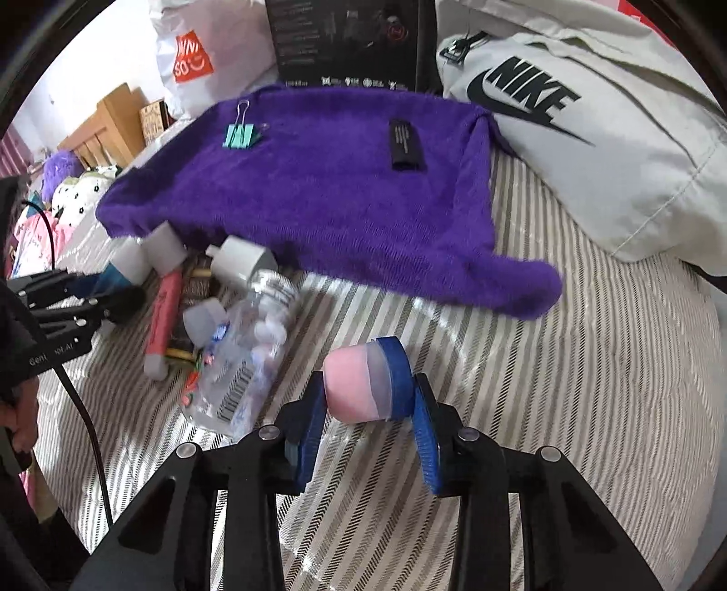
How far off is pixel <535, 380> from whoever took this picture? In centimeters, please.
Roughly 12.8 cm from the viewpoint.
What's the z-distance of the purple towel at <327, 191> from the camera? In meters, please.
0.191 m, roughly.
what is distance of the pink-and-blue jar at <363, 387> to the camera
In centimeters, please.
10.8 cm or so.
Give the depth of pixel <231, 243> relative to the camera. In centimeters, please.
About 14.4 cm.
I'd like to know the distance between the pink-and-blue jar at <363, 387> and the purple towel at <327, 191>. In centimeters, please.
Around 14.7 cm, point to point.
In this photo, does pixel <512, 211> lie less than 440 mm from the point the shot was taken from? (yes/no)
yes
